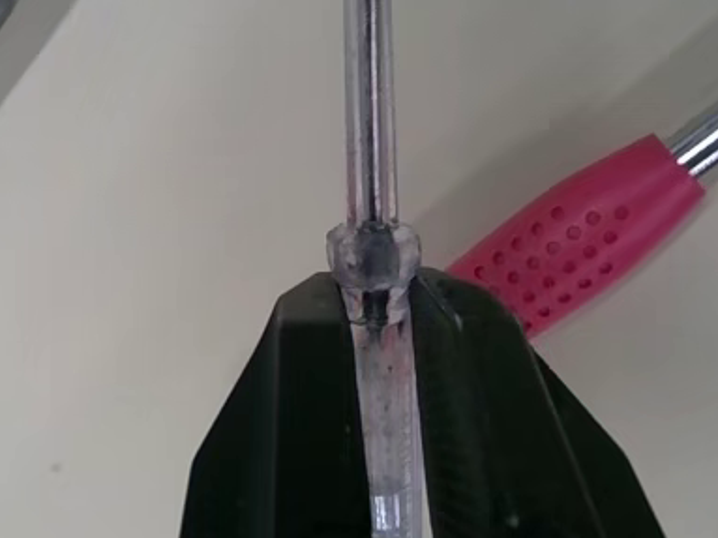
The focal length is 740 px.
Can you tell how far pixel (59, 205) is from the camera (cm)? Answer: 17.3cm
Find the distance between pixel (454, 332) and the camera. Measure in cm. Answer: 7.9cm
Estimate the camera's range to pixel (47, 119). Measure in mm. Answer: 166mm
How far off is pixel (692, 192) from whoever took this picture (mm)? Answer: 132mm
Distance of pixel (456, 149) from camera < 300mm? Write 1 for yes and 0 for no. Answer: 1
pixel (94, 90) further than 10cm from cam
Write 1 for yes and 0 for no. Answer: 1
